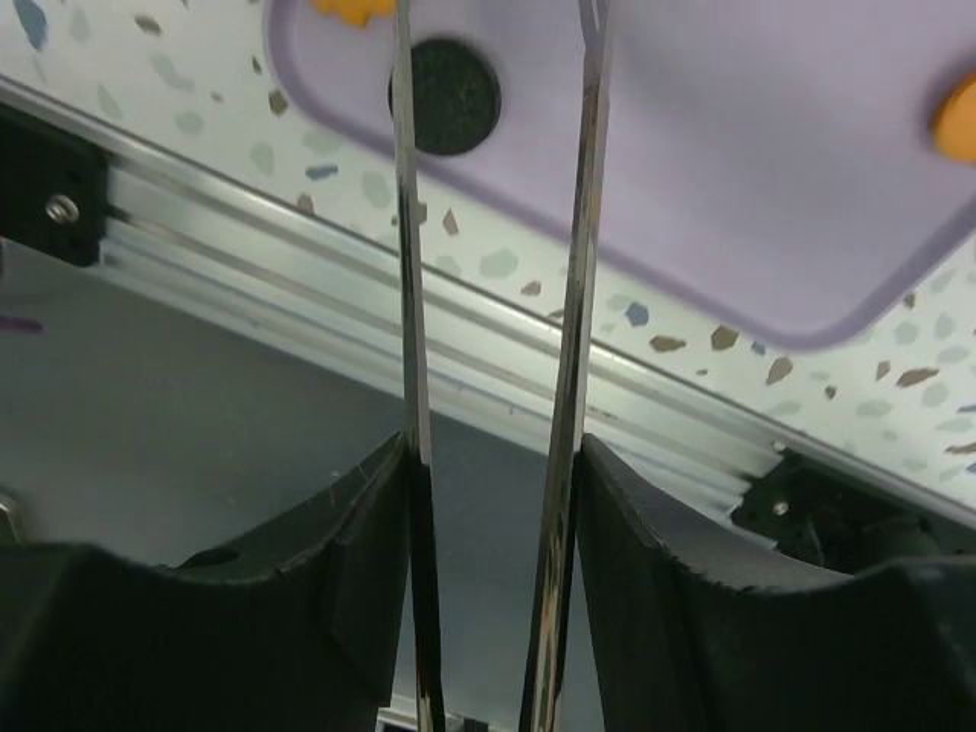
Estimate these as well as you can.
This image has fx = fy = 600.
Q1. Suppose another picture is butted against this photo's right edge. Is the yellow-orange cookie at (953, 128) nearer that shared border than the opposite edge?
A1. yes

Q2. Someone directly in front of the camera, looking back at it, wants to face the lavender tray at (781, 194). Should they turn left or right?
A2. left

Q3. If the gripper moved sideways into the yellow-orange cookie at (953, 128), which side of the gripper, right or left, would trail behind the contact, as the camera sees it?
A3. left

